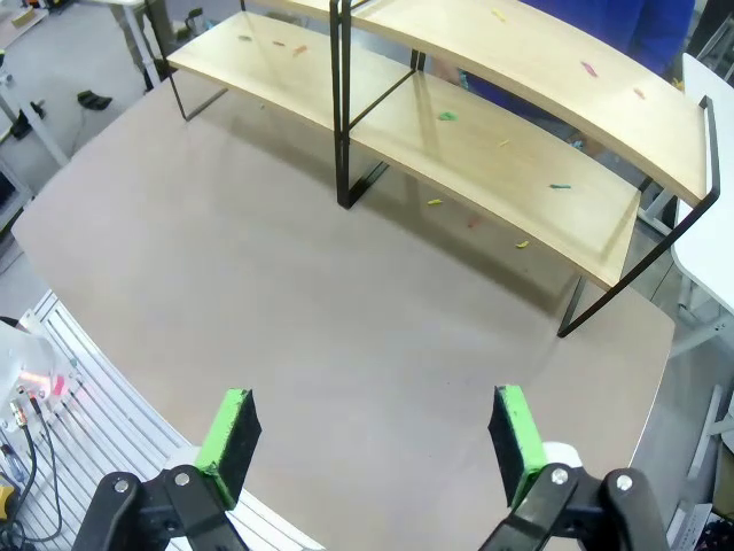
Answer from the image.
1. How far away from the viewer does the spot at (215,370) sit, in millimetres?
About 509 millimetres.
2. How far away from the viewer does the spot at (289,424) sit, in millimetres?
About 487 millimetres.
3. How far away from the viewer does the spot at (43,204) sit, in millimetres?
About 608 millimetres.
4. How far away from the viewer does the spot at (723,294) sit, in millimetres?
About 566 millimetres.
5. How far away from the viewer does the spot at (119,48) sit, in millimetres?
About 2039 millimetres.
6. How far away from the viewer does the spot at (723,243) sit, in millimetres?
About 583 millimetres.
